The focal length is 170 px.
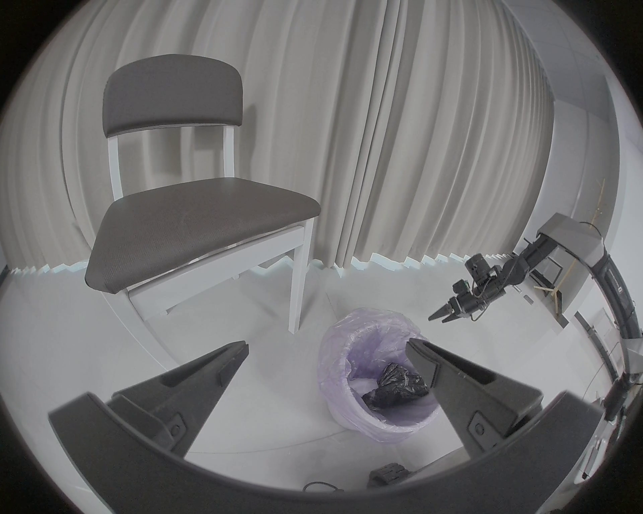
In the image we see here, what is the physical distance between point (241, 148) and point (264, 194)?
1.406 feet

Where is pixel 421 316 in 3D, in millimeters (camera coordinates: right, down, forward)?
(463, 271, 713)

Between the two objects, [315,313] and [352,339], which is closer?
[352,339]

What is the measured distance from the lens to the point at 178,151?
0.465 meters

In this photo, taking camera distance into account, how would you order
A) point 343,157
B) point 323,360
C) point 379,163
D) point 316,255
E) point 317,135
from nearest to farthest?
point 323,360 → point 317,135 → point 343,157 → point 379,163 → point 316,255

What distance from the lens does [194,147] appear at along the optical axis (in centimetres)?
43.3

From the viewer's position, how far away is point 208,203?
0.796 feet

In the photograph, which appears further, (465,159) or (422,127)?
(465,159)

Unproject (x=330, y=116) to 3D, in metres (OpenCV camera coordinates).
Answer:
(0.033, -0.494, 0.499)

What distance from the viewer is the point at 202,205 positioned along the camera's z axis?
0.228 metres

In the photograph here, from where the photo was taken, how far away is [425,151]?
2.294 feet

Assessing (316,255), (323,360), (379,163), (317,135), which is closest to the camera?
(323,360)

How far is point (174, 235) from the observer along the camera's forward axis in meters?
0.153

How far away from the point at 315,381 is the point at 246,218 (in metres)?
0.472

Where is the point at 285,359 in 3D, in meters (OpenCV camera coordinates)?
(-0.110, 0.310, 0.478)

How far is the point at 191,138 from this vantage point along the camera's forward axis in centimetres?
42.5

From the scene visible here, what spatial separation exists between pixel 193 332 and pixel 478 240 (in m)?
2.085

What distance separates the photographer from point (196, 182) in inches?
14.67

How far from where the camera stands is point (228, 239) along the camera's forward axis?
196 mm

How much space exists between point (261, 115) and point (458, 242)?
1.555m

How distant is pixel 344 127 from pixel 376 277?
2.411ft

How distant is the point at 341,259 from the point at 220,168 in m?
0.665

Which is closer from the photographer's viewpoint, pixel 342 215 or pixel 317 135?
pixel 317 135
